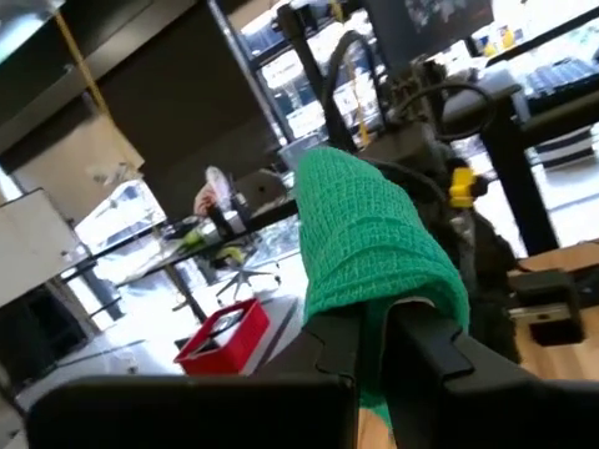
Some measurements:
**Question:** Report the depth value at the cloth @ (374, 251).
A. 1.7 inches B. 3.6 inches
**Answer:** B.

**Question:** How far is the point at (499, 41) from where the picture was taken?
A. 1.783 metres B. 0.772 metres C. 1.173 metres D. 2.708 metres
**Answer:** D.

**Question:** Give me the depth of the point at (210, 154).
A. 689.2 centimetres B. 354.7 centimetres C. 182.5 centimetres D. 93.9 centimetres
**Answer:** B.

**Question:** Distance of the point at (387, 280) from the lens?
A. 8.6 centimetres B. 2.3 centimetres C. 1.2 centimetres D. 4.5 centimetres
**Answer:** A.

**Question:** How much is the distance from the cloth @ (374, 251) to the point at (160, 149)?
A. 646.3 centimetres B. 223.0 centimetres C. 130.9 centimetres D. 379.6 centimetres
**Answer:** D.

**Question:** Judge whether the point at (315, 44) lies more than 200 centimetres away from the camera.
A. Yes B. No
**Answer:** B.

